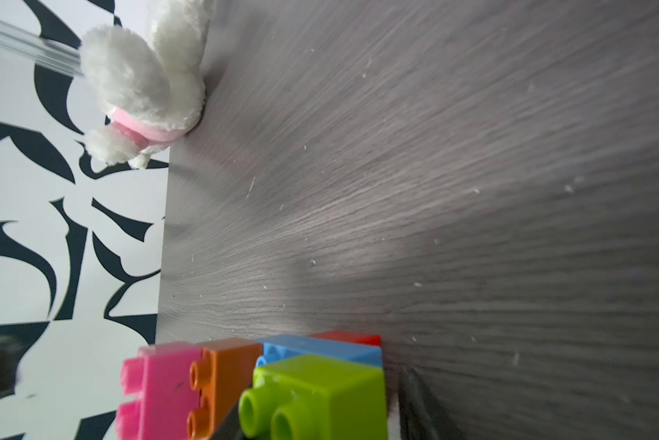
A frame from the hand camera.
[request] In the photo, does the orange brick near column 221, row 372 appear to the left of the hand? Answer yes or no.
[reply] Yes
